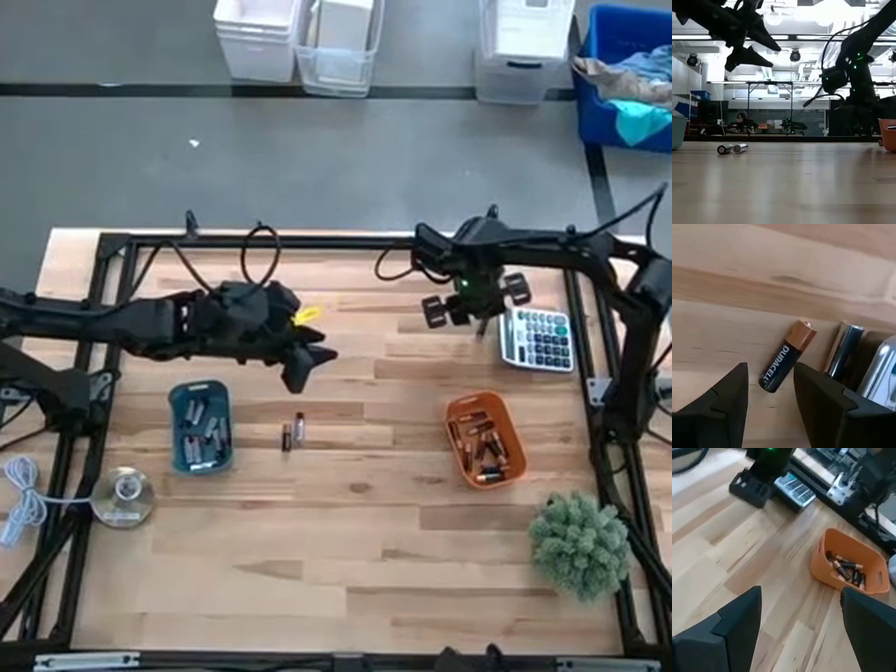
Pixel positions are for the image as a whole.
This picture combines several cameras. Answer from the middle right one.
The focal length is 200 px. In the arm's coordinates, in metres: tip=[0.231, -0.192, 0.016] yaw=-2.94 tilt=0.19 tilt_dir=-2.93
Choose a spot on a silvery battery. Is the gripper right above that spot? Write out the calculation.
Silvery battery: at (843, 348)
Where the gripper would land: (764, 350)
Offset right in the image ≈ 0.052 m
Offset up in the image ≈ 0.002 m
Image right, in the arm's axes = (cos(yaw), sin(yaw)) = (cos(-2.94), sin(-2.94)) = (-0.980, -0.200)
Image up, in the arm's axes = (-sin(yaw), cos(yaw)) = (0.200, -0.980)
Move = offset right × image right + offset up × image up = 0.052 × (-0.980, -0.200) + 0.002 × (0.200, -0.980) = (-0.051, -0.012) m
New position = tip + move = (0.231, -0.192) + (-0.051, -0.012) = (0.180, -0.204) m
Length of the move = √((-0.051)² + (-0.012)²) = 0.052 m
Lined up (within 0.02 m)? 0.052 ≥ 0.02, so no
